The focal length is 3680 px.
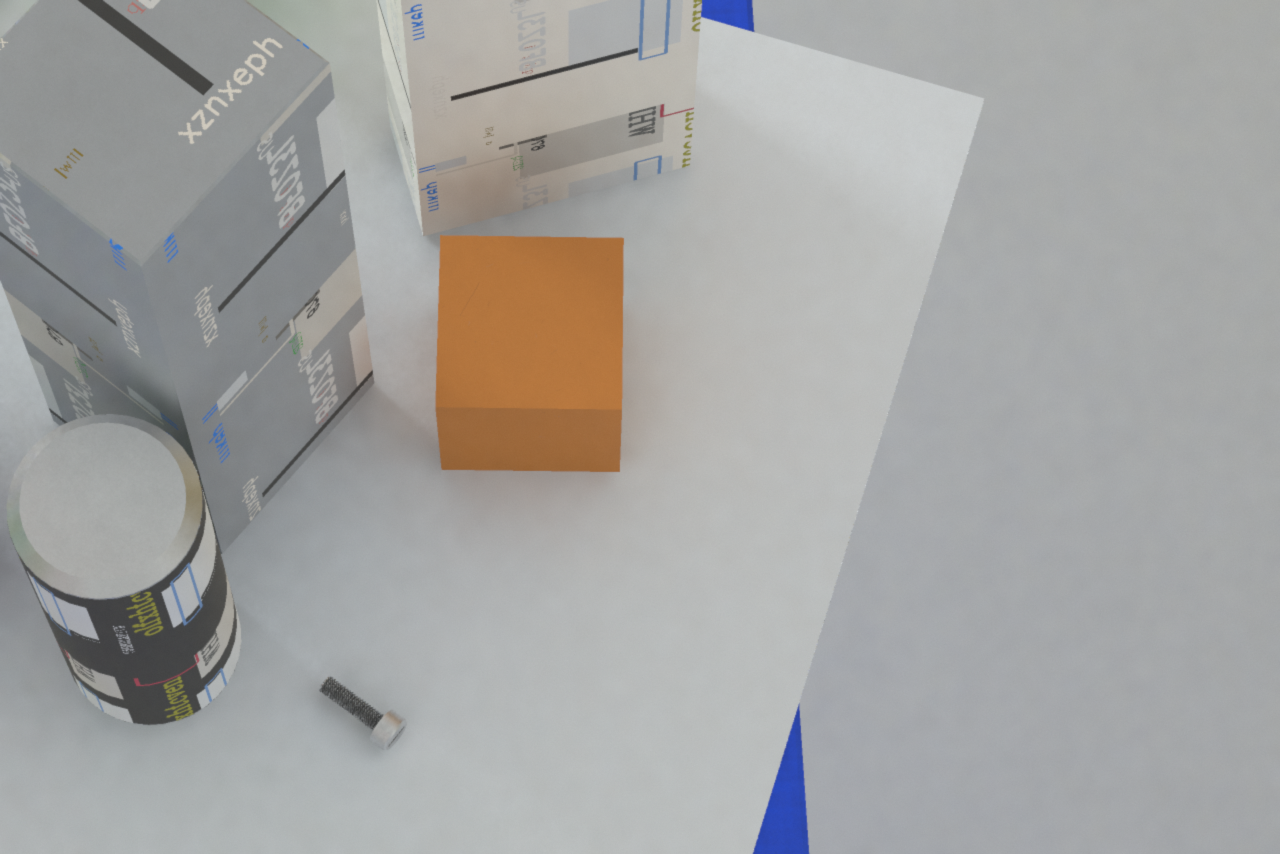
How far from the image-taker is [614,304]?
43.39 inches

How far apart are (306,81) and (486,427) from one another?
19.7cm

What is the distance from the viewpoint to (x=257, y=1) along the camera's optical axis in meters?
1.196

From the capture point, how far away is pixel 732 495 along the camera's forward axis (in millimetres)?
1140

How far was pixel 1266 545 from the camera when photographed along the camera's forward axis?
1925 mm

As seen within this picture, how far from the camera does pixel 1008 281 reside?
77.71 inches

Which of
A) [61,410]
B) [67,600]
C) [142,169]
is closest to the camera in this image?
[142,169]

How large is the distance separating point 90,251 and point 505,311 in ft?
0.624

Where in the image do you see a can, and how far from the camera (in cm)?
(126, 567), 98.8 cm

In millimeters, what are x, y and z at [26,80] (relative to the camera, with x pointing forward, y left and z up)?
(932, 155, 88)

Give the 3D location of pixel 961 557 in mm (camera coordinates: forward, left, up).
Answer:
(1919, -168, -68)

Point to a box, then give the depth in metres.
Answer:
[182,233], 0.926 metres

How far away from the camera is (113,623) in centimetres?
101.0

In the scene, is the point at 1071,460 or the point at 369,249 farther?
the point at 1071,460

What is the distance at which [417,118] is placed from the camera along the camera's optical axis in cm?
108.6

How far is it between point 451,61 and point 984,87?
989mm

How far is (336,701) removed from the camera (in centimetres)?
110.9

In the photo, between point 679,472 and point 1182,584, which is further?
point 1182,584

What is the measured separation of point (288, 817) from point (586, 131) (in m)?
0.228
